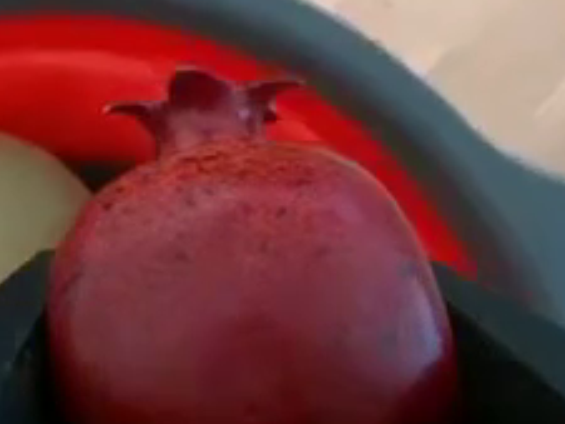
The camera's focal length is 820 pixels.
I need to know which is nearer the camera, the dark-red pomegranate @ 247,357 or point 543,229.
The dark-red pomegranate @ 247,357, by the look of it.

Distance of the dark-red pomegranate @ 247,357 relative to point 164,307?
Looks like 0.9 cm.

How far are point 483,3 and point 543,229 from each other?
Just about 26.1 cm.

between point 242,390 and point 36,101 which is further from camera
Point 36,101 is more distant.

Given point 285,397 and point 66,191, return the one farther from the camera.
point 66,191

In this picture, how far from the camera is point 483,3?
38.4 cm from the camera.

